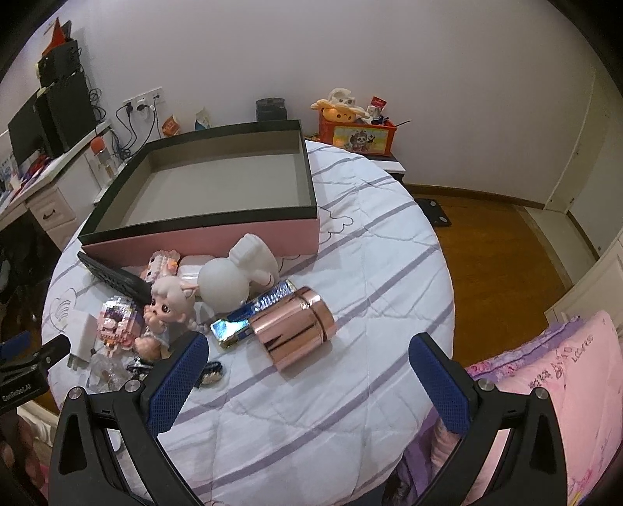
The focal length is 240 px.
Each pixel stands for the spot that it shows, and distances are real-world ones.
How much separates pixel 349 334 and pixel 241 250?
11.0 centimetres

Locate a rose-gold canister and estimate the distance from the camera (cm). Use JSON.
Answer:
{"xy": [292, 327], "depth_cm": 15.9}

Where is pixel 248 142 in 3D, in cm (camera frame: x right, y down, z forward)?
(-9.7, -20.6, 35.1)

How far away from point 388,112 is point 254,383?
4.429 ft

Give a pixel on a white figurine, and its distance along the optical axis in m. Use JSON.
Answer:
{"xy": [233, 274], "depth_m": 0.181}

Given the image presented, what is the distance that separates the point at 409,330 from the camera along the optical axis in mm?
192

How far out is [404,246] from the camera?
9.85 inches

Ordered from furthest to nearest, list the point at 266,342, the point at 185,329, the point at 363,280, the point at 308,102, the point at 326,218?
the point at 308,102 > the point at 326,218 > the point at 363,280 > the point at 185,329 > the point at 266,342

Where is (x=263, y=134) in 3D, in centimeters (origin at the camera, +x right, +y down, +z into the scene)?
(-7.1, -21.4, 34.4)

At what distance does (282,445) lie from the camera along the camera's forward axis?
0.443 feet

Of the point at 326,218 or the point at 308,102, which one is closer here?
the point at 326,218

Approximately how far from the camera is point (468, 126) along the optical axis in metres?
1.073

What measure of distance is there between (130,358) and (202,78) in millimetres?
1186

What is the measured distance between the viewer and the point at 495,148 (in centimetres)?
118.0

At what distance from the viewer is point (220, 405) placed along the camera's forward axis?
15.1 centimetres

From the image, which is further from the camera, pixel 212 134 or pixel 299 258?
pixel 212 134

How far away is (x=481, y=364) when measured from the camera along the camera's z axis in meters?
0.519

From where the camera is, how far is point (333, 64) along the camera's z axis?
81.8 centimetres

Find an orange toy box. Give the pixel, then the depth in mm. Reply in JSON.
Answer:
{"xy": [358, 134], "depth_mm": 918}

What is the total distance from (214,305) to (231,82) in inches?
44.81

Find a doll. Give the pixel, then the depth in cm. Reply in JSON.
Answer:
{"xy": [166, 307], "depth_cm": 16.6}

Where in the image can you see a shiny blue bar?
[253,307]
